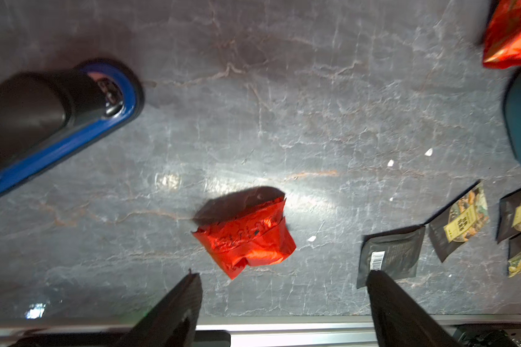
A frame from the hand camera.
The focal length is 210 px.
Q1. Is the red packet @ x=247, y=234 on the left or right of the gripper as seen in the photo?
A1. left

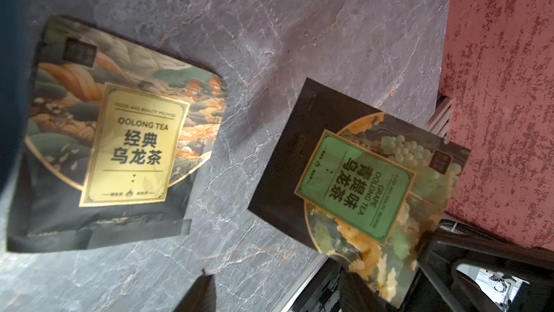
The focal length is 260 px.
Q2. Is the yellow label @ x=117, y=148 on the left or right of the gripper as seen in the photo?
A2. left

